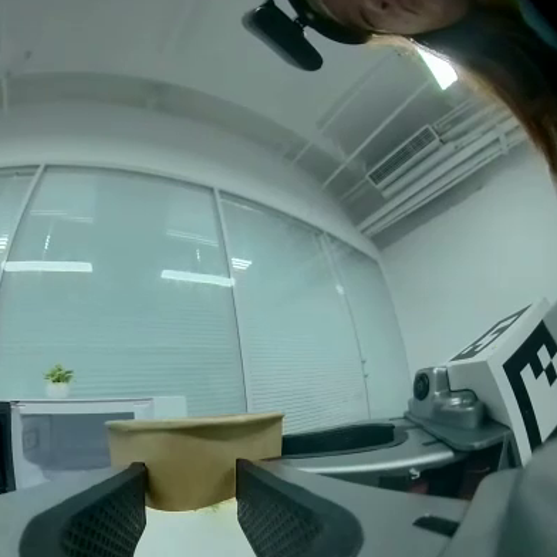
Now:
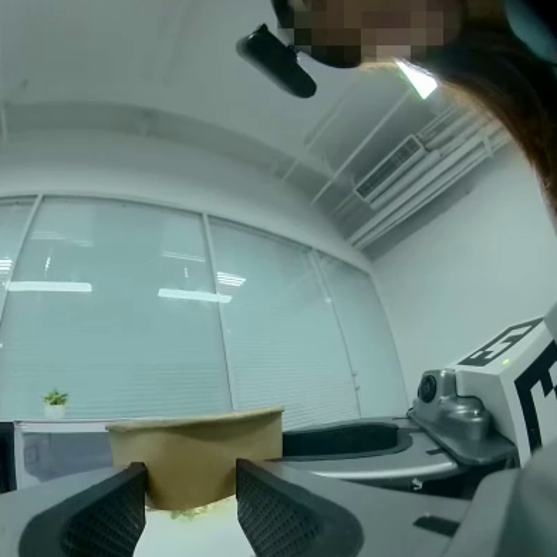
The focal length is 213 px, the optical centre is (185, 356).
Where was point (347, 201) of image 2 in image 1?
[358, 186]
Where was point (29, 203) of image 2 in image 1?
[29, 174]
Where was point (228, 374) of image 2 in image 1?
[239, 357]
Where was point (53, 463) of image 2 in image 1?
[54, 449]
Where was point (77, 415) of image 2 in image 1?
[80, 396]
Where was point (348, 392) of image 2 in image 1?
[357, 380]
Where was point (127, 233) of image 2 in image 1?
[133, 208]
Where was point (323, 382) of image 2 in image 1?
[333, 369]
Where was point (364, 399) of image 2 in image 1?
[372, 387]
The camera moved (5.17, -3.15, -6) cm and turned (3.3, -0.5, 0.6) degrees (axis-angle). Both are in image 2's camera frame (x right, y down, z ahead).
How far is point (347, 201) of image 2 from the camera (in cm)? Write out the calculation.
Match in image 1: (358, 186)
Lens distortion: too large to triangulate
Estimated depth: about 185.3 cm
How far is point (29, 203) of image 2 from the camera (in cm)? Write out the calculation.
Match in image 1: (29, 174)
Lens distortion: too large to triangulate
Estimated depth: about 96.2 cm
